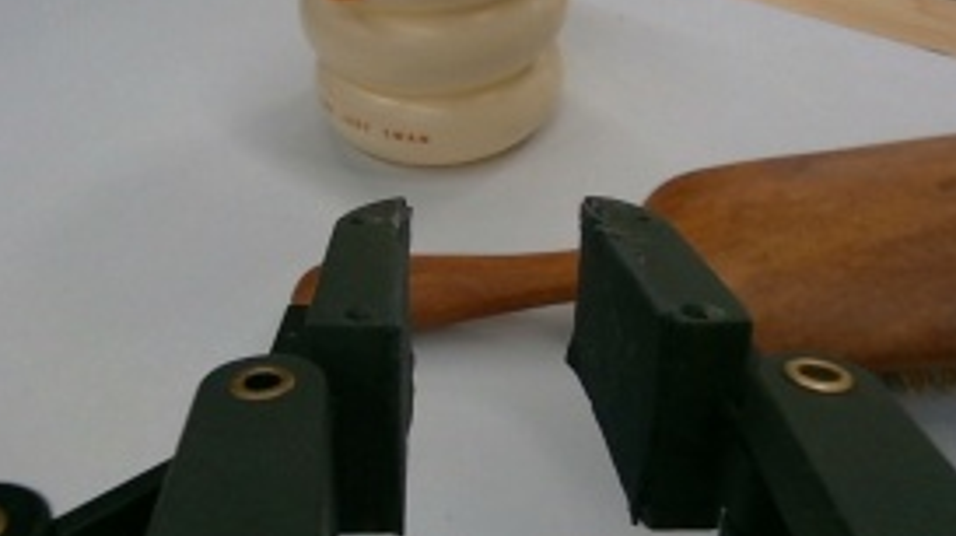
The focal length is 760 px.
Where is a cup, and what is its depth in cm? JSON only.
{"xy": [432, 8], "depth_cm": 25.3}
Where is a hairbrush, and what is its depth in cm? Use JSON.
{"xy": [929, 253], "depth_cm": 19.4}
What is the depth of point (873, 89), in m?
0.33
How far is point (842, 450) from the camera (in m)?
0.06
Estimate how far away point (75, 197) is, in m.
0.30
